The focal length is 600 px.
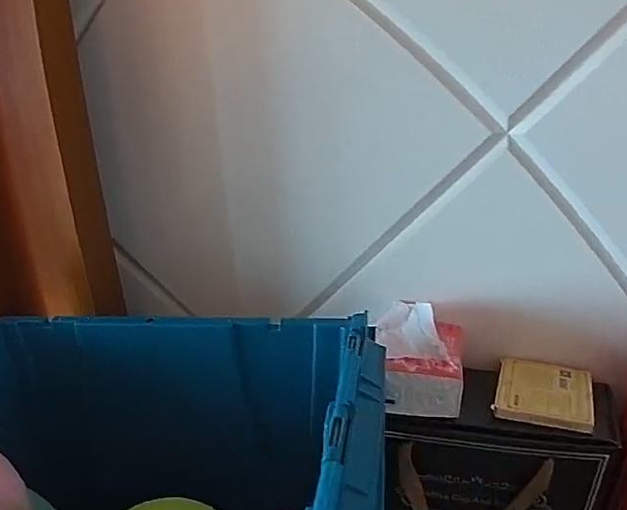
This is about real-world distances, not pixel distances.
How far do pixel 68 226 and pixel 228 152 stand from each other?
19.4cm

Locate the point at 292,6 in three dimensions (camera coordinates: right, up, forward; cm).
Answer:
(-1.7, 25.5, 57.2)

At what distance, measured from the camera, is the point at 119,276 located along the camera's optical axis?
69.0cm

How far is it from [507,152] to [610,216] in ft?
0.409

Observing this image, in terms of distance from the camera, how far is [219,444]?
1.871ft

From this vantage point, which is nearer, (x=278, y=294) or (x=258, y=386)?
(x=258, y=386)

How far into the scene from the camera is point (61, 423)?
1.954 feet

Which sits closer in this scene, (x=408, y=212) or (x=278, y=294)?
(x=408, y=212)

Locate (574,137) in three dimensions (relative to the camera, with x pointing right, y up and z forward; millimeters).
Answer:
(255, 121, 539)

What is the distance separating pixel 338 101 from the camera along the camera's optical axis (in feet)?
1.962

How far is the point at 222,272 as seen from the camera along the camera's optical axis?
71.0 cm

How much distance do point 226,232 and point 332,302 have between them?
146mm

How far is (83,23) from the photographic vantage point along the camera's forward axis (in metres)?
0.637

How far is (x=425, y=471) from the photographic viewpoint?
1.854ft

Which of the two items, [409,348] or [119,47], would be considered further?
[119,47]

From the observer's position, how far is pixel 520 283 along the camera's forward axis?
607mm

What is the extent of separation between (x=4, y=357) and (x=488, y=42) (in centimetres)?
58.4

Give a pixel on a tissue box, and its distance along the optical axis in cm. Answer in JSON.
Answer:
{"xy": [417, 369], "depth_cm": 54.8}

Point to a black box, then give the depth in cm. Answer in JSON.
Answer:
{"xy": [492, 468], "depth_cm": 54.2}
